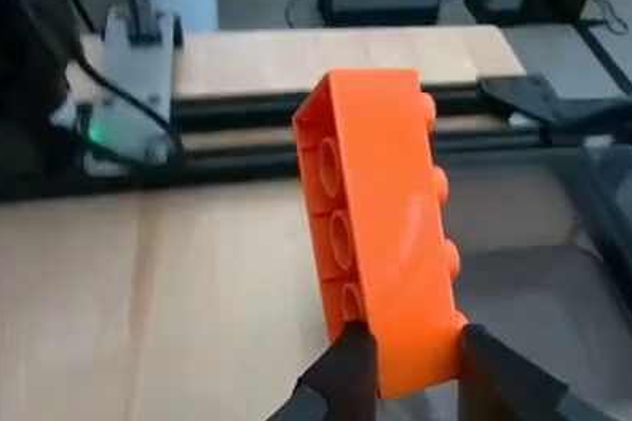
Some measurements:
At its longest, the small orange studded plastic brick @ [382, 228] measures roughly 64 millimeters.
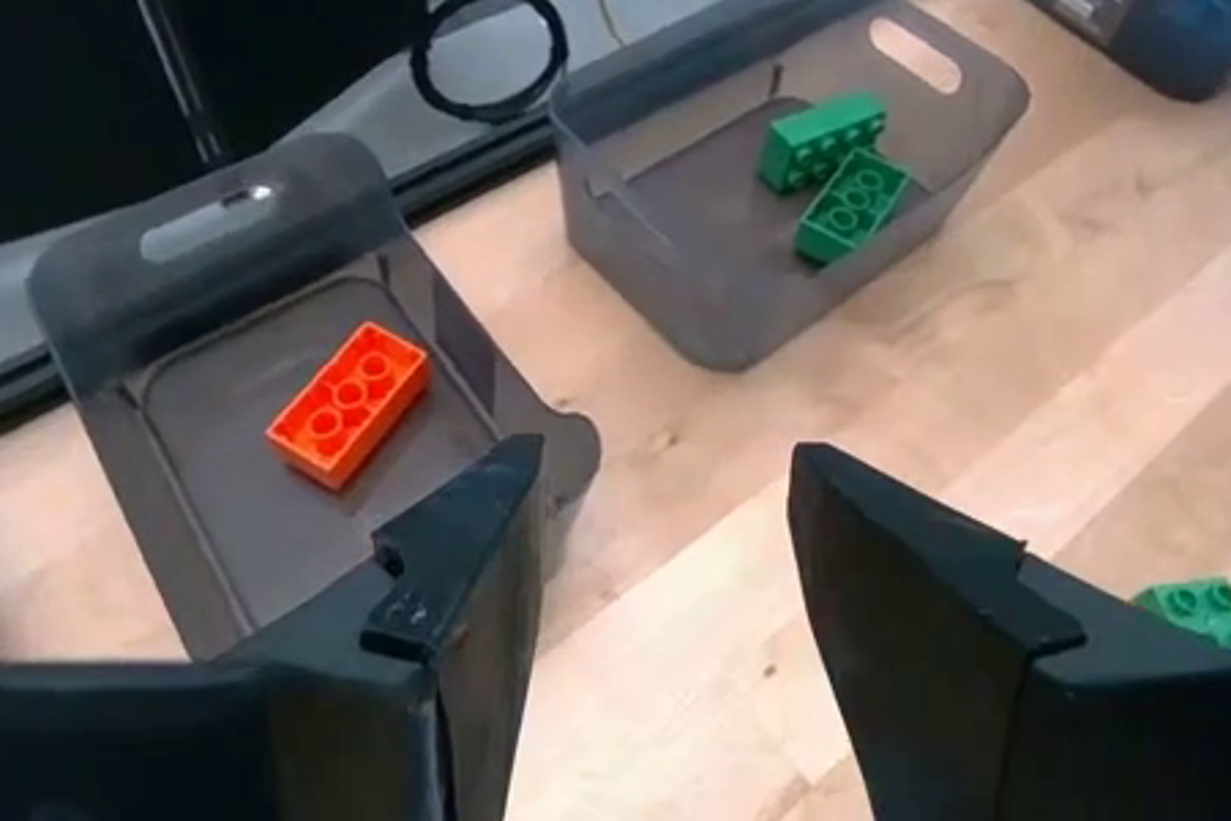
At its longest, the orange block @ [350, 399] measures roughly 69 millimeters.
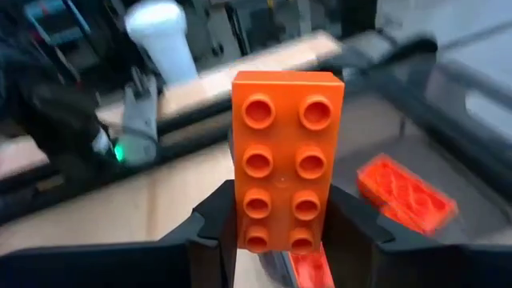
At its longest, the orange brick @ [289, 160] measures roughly 61 millimeters.
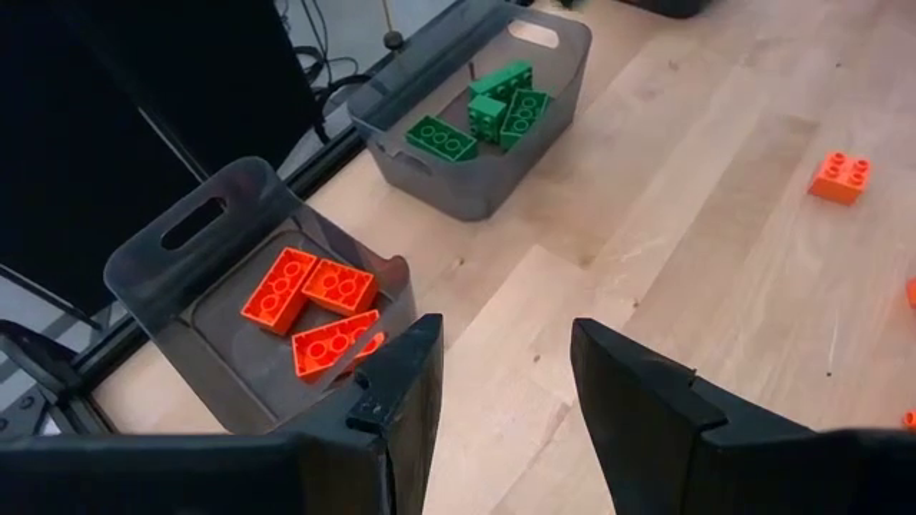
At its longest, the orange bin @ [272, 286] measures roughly 66 millimeters.
